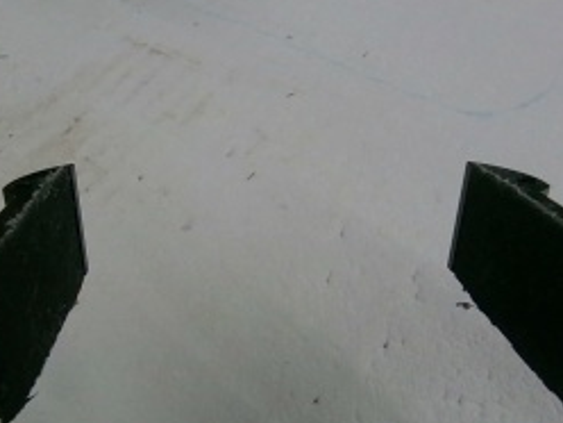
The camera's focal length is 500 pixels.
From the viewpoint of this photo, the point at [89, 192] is 188 mm away.
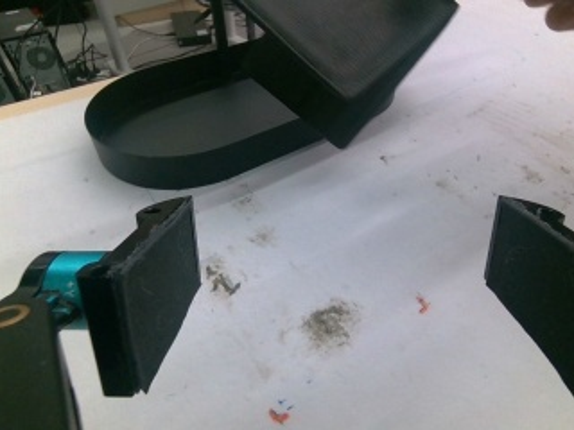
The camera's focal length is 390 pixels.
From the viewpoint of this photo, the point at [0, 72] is 1244 mm away.
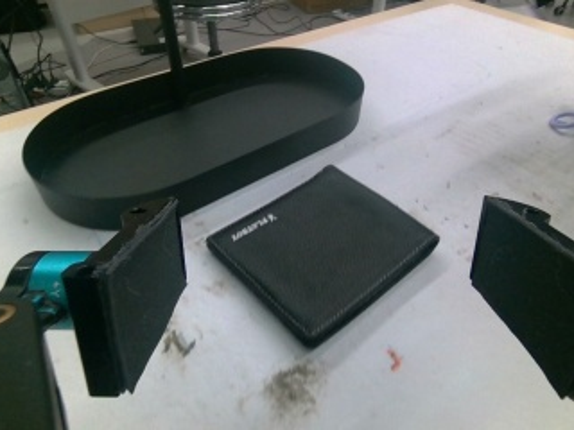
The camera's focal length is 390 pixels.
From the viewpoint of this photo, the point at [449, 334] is 212 mm away.
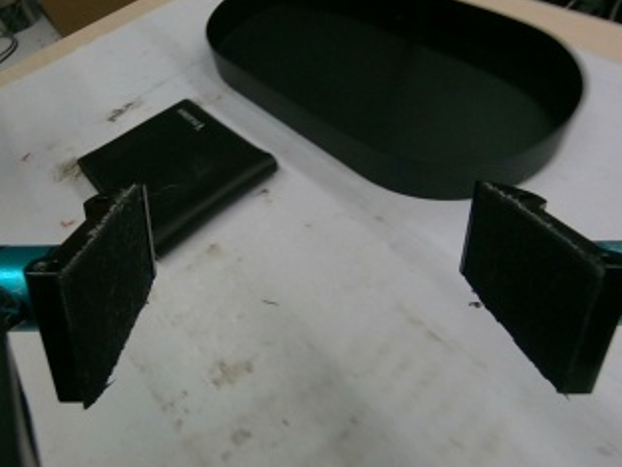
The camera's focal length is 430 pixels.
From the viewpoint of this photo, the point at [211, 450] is 188 mm away.
